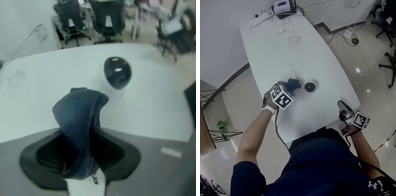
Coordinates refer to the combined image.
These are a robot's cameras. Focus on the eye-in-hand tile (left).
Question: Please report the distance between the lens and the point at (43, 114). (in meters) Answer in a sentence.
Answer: The range from the camera to the point at (43, 114) is 0.199 meters.

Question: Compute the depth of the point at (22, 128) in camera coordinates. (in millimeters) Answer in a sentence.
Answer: The distance from the camera to the point at (22, 128) is 169 millimeters.

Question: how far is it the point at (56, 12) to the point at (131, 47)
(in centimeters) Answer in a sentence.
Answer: The direct distance between the point at (56, 12) and the point at (131, 47) works out to 172.8 centimeters.

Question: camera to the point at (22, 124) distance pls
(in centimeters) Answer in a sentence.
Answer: The estimated depth of the point at (22, 124) from the camera is 17.4 centimeters.

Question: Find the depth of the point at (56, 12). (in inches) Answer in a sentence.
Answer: The point at (56, 12) appears at a camera distance of 37.2 inches.

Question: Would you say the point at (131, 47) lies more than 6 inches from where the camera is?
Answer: yes

